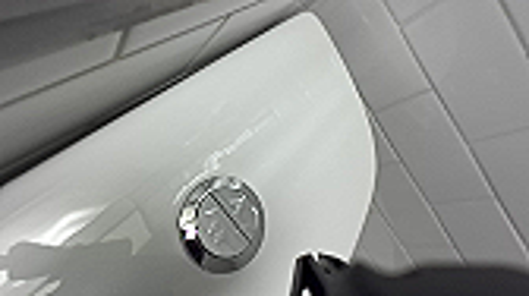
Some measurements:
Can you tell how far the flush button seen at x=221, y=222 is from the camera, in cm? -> Approx. 17.5 cm
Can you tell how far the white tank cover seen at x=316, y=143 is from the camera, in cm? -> Approx. 24.2 cm
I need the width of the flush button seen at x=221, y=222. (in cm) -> Approx. 5.6 cm
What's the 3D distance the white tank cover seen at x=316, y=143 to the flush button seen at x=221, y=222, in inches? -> Approx. 4.4 in
